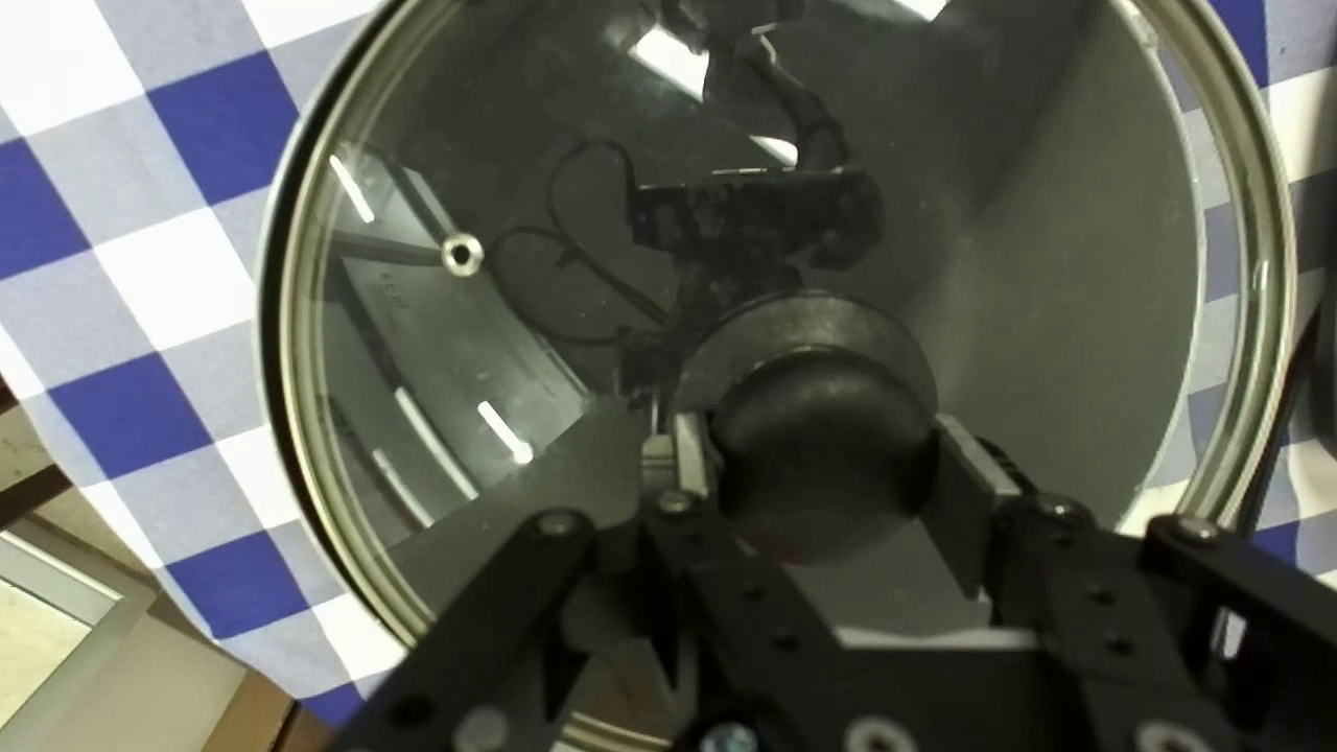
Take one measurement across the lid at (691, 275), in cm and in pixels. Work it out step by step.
Real size ≈ 25.1 cm
Edge pixels: (263, 341), (1281, 186)
Apparent size = √((1281 - 263)² + (341 - 186)²) = 1030 px
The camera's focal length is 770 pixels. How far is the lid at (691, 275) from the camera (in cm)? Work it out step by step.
Depth = focal length · real size / apparent size = 770 · 25.1 / 1030 = 18.8 cm
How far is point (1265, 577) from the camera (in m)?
0.108
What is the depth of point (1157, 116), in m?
0.180
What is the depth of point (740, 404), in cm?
15.3
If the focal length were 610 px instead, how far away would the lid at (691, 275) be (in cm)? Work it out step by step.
Depth = focal length · real size / apparent size = 610 · 25.1 / 1030 = 14.9 cm
